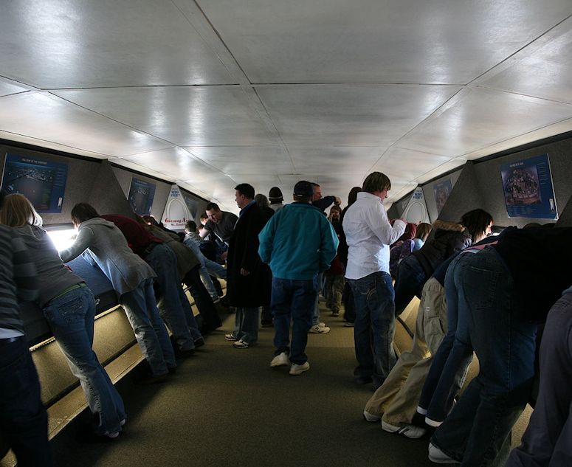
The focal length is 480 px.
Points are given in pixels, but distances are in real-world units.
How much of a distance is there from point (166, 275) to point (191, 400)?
1.54 m

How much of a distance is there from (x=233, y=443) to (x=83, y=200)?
16.2 feet

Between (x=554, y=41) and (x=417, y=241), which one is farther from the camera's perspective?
(x=417, y=241)

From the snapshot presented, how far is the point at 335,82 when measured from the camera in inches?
150

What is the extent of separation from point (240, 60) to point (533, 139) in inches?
149

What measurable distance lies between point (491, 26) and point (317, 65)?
1.19 m

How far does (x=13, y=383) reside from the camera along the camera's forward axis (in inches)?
100

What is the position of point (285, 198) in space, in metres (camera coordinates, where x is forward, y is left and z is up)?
(14.67, 0.02, 1.09)

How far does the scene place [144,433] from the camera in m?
3.81

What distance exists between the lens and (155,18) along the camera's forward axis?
262 centimetres

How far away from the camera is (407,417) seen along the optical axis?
3.68 meters

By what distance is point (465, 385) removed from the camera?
4508 millimetres

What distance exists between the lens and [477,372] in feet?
15.5

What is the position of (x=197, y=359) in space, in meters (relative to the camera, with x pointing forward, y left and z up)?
(5.75, 1.07, -1.52)

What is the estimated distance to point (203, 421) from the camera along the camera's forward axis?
13.2 ft

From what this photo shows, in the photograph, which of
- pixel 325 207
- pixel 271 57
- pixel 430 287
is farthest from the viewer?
pixel 325 207

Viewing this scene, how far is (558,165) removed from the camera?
211 inches

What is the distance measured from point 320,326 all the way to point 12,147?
4754mm

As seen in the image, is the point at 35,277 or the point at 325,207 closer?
the point at 35,277

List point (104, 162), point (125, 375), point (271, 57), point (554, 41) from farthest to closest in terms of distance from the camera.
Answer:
point (104, 162) → point (125, 375) → point (271, 57) → point (554, 41)

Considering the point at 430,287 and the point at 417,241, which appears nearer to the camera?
the point at 430,287

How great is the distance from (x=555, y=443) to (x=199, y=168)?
26.6 ft

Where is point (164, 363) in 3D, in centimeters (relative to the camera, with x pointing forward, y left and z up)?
(493, 126, -134)
